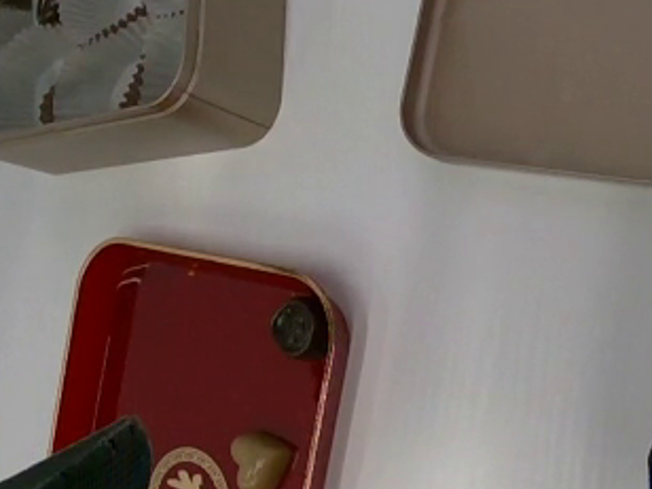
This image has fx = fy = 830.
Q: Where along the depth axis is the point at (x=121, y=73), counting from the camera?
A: 16.6 in
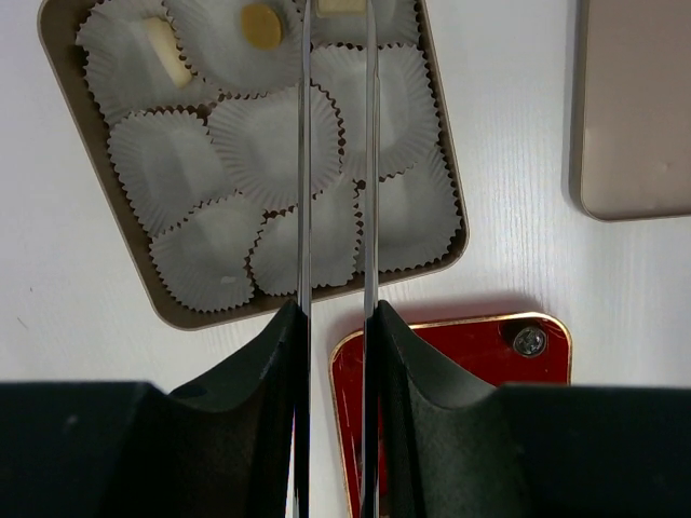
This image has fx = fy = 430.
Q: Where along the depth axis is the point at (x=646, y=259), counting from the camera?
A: 11.4 in
